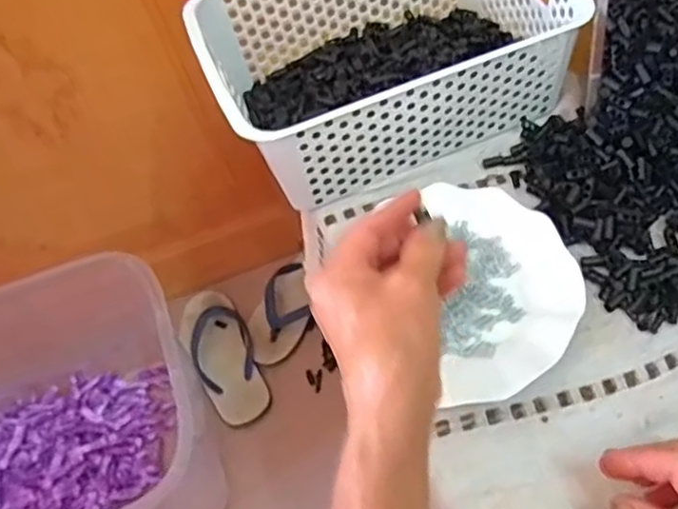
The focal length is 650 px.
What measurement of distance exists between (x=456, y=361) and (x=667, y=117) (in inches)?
10.36

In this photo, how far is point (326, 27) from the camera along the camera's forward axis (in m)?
0.641

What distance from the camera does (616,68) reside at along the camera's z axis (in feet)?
1.654

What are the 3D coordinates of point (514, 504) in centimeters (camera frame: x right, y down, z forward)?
(11.5, 16.0, 41.4)

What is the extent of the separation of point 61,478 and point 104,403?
11.0 cm

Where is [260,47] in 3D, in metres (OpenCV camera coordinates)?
(-0.072, -0.201, 0.635)

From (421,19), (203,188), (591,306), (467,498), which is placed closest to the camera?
(467,498)

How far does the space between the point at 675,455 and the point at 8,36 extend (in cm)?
71.3

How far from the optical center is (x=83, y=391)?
3.400ft

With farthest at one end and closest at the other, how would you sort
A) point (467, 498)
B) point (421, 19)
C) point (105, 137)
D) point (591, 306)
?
point (105, 137), point (421, 19), point (591, 306), point (467, 498)

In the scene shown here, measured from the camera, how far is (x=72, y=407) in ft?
3.342

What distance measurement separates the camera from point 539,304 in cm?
47.3

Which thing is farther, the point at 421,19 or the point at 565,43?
the point at 421,19

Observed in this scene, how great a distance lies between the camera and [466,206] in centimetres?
52.9

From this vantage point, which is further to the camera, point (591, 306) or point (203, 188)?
point (203, 188)

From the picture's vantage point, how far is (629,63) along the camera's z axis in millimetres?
501

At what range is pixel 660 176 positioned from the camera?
1.647ft

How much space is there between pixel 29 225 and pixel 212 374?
0.331 metres

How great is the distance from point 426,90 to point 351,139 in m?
0.070

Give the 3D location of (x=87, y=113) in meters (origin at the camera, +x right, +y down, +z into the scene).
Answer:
(-0.289, -0.167, 0.805)

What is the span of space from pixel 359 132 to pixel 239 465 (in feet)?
2.051

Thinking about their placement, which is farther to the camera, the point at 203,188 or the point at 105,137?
the point at 203,188

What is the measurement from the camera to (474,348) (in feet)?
1.552
